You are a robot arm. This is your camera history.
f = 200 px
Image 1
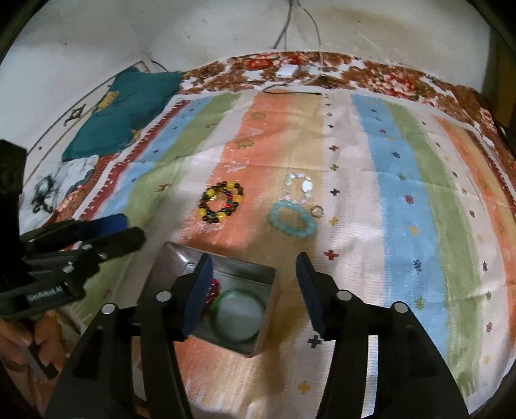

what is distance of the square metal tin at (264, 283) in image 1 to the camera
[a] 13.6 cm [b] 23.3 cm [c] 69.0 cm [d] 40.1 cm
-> b
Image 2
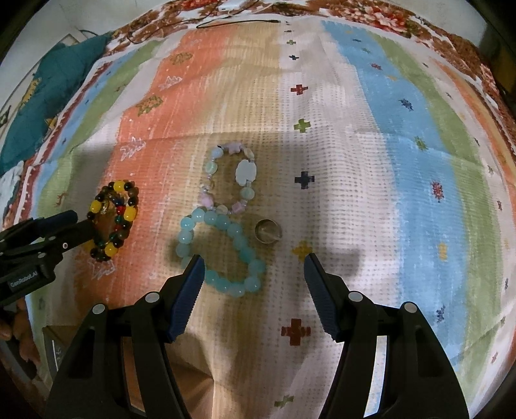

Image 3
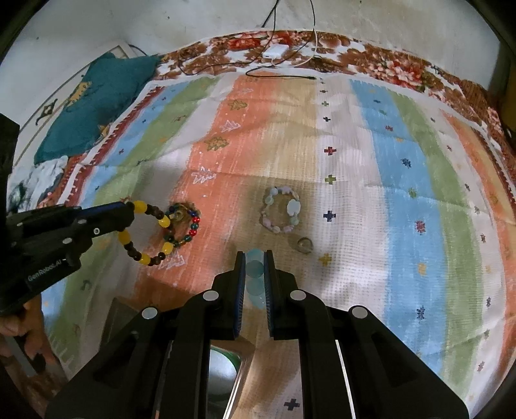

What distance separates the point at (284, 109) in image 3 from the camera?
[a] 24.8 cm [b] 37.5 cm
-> b
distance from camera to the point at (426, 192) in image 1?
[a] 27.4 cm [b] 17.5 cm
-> a
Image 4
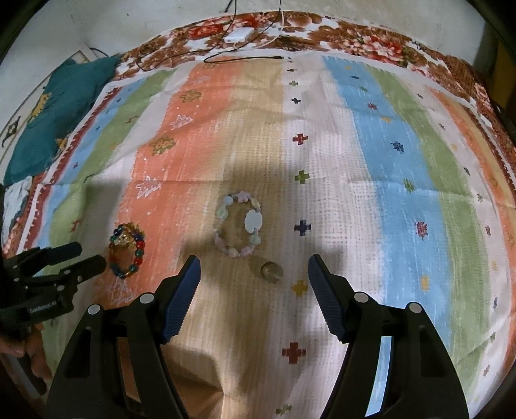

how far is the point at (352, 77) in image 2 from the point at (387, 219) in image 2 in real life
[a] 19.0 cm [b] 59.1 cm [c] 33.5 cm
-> a
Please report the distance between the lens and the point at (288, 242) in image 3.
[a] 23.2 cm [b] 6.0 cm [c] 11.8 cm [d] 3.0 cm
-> a
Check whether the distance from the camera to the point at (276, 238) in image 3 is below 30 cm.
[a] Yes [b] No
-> a
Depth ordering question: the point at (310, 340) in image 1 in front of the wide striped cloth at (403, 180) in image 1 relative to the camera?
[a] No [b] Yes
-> b
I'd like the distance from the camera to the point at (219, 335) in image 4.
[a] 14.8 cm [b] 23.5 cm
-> a
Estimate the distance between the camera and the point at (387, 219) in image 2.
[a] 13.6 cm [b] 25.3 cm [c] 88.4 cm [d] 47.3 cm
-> a
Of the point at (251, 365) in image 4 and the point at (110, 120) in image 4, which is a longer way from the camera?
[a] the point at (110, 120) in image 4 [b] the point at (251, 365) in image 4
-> a
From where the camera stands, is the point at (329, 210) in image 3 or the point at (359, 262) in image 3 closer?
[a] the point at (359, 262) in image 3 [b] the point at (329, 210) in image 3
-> a
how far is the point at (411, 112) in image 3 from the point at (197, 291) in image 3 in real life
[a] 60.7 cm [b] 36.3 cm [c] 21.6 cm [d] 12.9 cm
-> a
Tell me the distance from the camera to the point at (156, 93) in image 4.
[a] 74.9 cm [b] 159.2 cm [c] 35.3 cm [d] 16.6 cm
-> c
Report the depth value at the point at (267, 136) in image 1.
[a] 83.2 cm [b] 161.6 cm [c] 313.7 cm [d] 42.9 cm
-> d
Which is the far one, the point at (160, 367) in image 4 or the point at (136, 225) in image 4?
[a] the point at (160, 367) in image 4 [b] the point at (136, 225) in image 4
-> b
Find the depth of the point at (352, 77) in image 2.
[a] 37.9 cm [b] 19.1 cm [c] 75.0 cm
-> b
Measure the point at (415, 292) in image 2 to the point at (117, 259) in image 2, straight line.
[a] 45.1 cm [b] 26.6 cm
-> b
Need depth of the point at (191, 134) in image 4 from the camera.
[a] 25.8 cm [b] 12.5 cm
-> a
